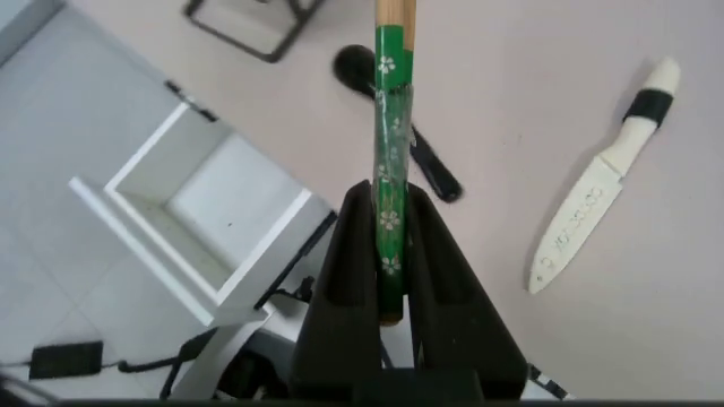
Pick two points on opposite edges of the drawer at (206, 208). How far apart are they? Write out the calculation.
True size ≈ 34.5 cm
Opposite edges: (141, 146), (276, 274)
Size in pixels = sqrt((276 - 141)^2 + (274 - 146)^2) = 186 px
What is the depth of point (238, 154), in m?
0.798
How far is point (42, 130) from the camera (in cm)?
135.1
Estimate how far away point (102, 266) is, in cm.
120.5
